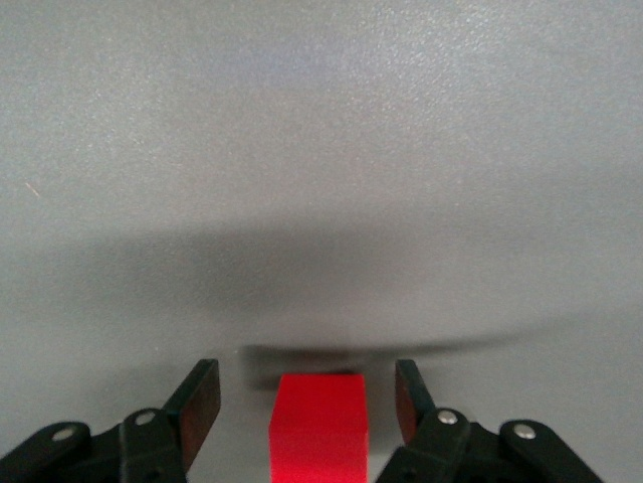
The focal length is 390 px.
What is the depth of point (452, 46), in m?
0.139
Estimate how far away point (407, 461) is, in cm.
8.6
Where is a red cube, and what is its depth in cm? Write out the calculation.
Location: (319, 422)
Edges: (269, 428), (367, 428)
Apparent size = 367 − 269 = 98 px
Physical size ≈ 3.3 cm
Depth = focal length × physical size ÷ apparent size = 390 × 3.3 ÷ 98 = 13.1 cm
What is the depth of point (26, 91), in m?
0.144
